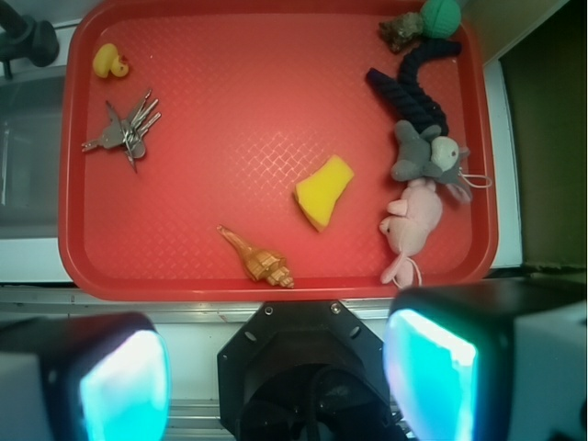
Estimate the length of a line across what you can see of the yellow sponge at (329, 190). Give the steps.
Actual span ≈ 5.9 cm
Opposite edges: (303, 211), (353, 172)
Apparent span = √((353 - 303)² + (211 - 172)²) = 63 px
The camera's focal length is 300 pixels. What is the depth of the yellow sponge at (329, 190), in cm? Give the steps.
Depth = focal length · actual span / apparent span = 300 · 5.9 / 63 = 28.1 cm
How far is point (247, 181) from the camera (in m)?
0.29
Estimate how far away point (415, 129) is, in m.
0.28
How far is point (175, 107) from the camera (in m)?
0.29
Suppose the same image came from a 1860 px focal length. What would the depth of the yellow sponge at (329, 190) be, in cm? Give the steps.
Depth = focal length · actual span / apparent span = 1860 · 5.9 / 63 = 174.2 cm
